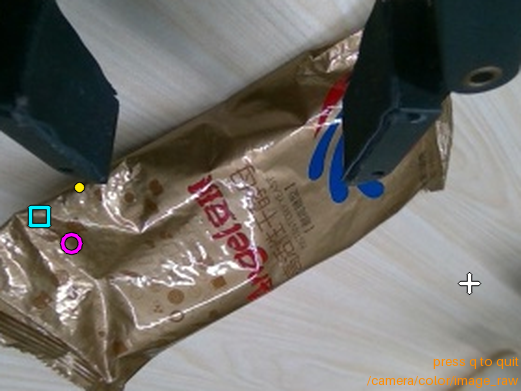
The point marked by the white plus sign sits 0.278 m from the camera.
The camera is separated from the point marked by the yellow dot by 0.135 m.
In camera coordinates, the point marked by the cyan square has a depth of 0.132 m.
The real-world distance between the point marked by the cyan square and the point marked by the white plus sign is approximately 0.267 m.
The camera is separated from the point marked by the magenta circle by 0.137 m.
